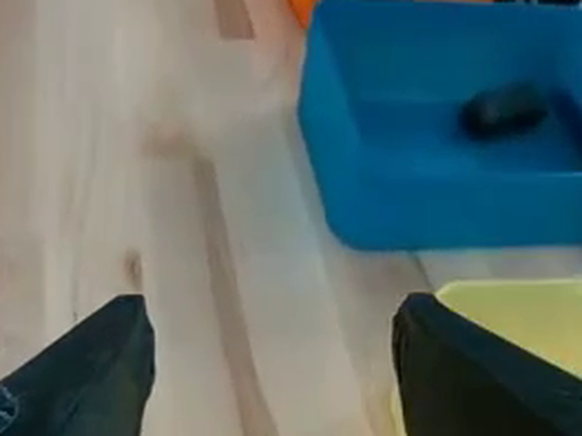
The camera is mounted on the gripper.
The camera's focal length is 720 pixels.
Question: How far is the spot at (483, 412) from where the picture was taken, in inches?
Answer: 3in

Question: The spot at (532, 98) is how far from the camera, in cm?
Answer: 44cm

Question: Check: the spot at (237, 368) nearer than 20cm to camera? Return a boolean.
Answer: false

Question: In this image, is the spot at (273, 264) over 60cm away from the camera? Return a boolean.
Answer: false

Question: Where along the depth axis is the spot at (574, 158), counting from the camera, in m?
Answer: 0.44m

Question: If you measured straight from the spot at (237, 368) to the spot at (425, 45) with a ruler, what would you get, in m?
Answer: 0.22m

